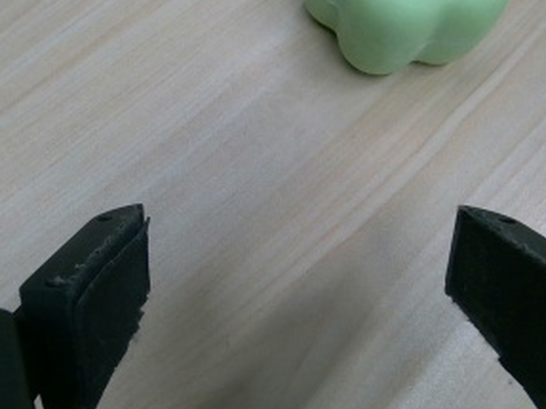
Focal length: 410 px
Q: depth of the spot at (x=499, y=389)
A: 12.3 cm
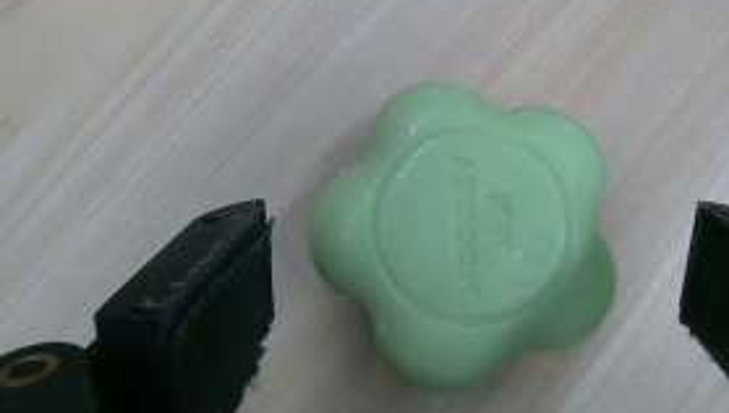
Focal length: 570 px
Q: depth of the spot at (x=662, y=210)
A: 14.1 cm
